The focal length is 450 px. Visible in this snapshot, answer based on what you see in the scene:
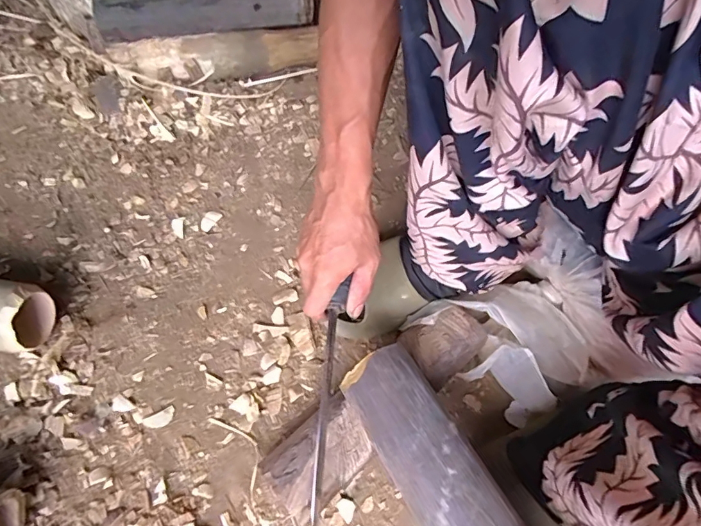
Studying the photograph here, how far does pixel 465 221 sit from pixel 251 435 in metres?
0.314

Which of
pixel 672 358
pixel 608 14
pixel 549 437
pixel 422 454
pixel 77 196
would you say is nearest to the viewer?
pixel 608 14

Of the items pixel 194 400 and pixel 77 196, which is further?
pixel 77 196

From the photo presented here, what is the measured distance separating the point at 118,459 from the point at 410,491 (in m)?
0.305

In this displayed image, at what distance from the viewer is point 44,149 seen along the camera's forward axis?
0.635 metres

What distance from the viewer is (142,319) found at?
53.2 centimetres

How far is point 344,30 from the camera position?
1.225ft

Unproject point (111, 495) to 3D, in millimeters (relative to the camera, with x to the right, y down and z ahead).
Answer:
(-239, 232, 438)

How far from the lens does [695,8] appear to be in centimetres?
21.7

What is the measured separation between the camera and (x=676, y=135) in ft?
0.919

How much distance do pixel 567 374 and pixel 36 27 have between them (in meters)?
0.974

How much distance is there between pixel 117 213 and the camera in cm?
60.6

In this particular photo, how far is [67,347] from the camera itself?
19.85 inches

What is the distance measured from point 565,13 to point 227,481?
0.472 metres

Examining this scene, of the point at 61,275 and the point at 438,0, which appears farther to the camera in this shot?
the point at 61,275

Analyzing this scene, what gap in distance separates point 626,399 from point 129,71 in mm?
747

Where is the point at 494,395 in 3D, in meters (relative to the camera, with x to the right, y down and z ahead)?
(0.164, 0.152, 0.526)

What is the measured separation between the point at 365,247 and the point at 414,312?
159mm

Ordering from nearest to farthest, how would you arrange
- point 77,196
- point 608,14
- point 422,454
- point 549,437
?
1. point 608,14
2. point 422,454
3. point 549,437
4. point 77,196

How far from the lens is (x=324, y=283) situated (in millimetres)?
412

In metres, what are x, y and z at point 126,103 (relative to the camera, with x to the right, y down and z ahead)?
(-0.334, -0.237, 0.663)

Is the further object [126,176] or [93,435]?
[126,176]

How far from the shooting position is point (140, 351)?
1.683 feet
